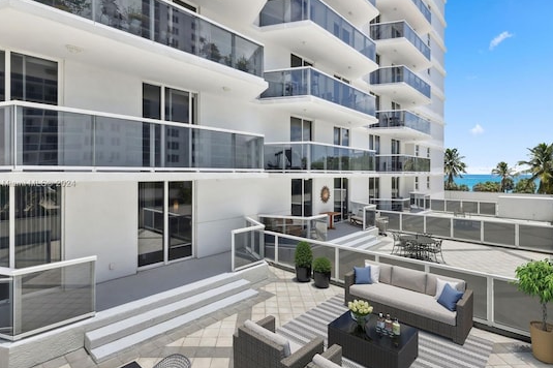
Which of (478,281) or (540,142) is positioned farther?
(540,142)

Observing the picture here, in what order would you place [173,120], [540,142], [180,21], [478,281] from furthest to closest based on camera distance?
[540,142] → [173,120] → [180,21] → [478,281]

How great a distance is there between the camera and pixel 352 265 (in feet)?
29.5

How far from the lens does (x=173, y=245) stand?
10.1m

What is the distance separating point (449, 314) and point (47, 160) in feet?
28.8

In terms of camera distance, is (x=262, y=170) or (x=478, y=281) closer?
(x=478, y=281)

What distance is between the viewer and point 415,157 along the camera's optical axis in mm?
23128

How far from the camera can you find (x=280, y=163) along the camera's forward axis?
12.8 meters

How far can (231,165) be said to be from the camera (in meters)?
9.93

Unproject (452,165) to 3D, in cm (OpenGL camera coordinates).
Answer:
(2789, 289, -4738)

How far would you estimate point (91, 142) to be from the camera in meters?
6.51

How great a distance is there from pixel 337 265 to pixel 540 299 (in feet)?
15.8

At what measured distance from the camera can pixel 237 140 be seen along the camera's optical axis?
33.2ft

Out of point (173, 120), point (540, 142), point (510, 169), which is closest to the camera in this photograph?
point (173, 120)

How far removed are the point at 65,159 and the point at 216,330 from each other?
4.88 meters

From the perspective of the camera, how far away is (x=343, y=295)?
864cm

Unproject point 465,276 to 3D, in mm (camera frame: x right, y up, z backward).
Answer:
(4493, -2195, -7092)

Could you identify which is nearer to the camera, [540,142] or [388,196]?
[388,196]

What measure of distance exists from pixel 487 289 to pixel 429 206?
19.6m

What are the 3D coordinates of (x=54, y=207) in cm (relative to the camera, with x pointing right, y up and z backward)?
(-555, -58, -736)

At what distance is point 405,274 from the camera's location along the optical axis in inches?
298

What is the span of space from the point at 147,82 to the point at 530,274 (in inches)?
429

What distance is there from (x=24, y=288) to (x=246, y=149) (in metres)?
6.99
